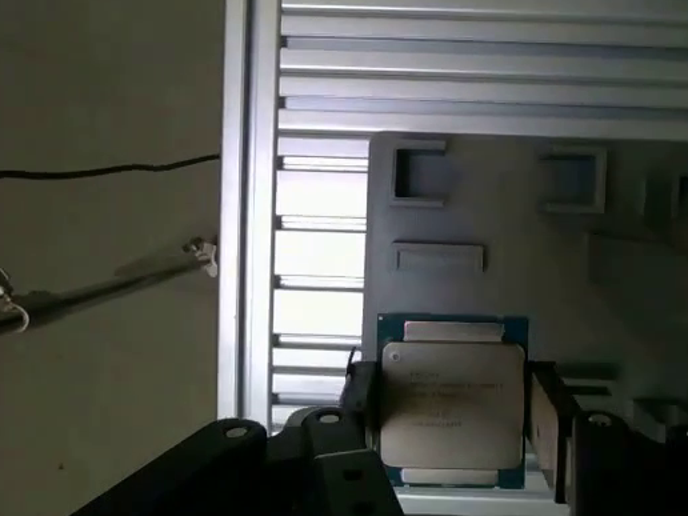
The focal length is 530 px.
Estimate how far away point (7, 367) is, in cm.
117.9
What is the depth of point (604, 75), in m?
0.34
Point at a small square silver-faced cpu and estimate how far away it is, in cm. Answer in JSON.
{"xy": [452, 416], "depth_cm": 15.7}
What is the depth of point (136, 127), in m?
1.15
